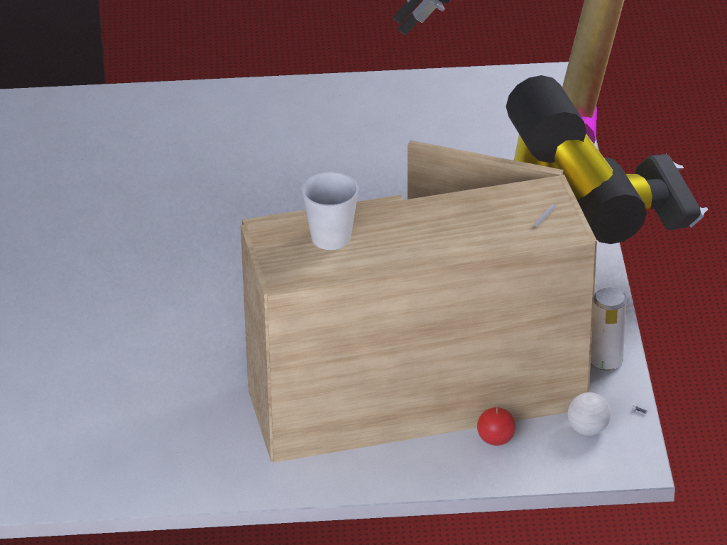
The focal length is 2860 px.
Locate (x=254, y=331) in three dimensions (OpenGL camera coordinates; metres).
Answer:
(-0.166, -0.089, -4.341)

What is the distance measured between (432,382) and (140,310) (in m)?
0.572

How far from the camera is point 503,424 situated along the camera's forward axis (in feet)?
14.367

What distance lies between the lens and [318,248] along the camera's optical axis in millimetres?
4264

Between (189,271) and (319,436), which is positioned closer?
(319,436)

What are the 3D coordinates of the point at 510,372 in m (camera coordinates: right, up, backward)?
(0.225, -0.153, -4.390)

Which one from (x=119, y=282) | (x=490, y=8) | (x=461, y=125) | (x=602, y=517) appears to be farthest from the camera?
(x=490, y=8)

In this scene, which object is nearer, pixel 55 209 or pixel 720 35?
pixel 55 209

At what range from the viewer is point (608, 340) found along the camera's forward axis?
14.775 feet

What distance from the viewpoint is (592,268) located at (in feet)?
14.103

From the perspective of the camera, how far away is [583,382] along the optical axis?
4441 millimetres

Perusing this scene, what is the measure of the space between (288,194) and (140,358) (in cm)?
48.6

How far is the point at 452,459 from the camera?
14.405ft

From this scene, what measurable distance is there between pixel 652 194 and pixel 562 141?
200 mm

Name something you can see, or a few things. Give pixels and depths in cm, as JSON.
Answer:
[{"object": "can", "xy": [608, 328], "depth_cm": 448.9}]

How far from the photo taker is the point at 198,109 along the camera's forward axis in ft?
16.761

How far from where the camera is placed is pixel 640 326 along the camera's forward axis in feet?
19.895

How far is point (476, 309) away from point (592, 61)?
0.611 metres
